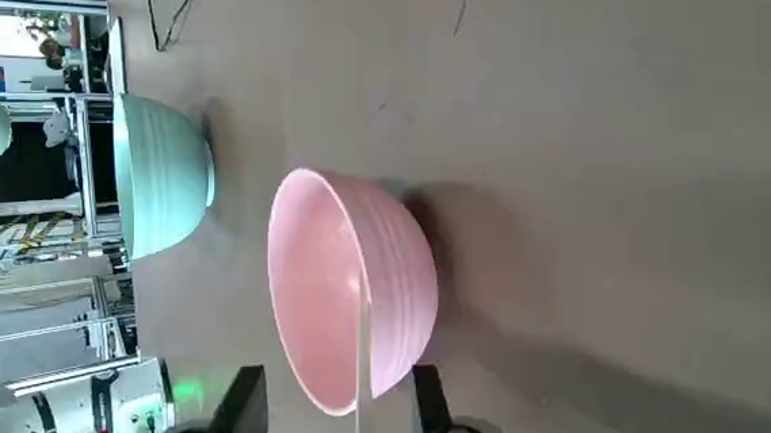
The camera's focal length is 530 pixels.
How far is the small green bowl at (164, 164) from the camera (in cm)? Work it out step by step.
Actual span ~ 16.5 cm
Opposite edges: (156, 102), (172, 245)
Span in pixels = sqrt((172 - 156)**2 + (245 - 102)**2) = 144 px
Distance from the camera = focal length * actual span / span in pixels = 530 * 16.5 / 144 = 60.7 cm
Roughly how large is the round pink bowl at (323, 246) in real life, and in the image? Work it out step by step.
Actual span ~ 10.4 cm
Opposite edges: (352, 177), (352, 409)
Span in pixels = 409 - 177 = 232 px
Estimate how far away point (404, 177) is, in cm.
27.9
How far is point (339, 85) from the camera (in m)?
0.335
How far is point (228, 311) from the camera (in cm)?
64.3
